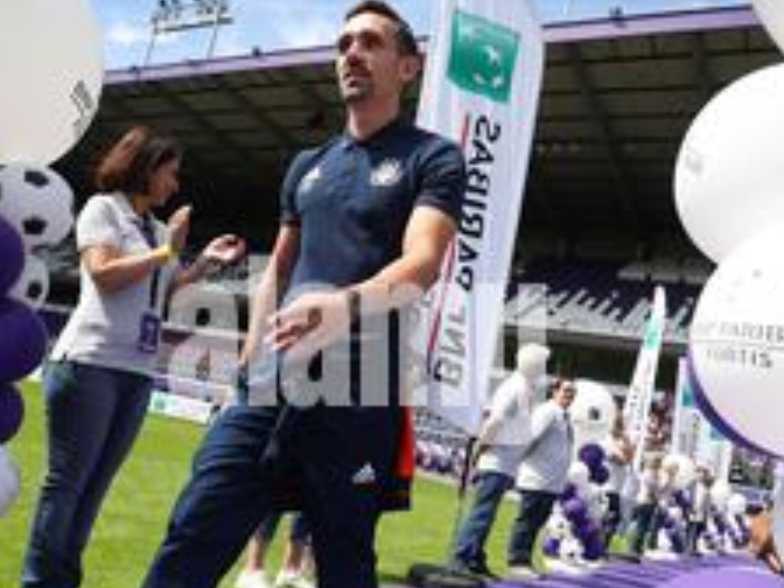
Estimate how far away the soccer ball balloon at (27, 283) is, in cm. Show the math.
Edge pixels: (44, 259), (24, 303)
True size ≈ 14.6 cm
Size in pixels = √((44 - 24)² + (303 - 259)²) = 48 px
Focal length ≈ 880 px
Depth = focal length · true size / size in pixels = 880 · 14.6 / 48 = 267.7 cm
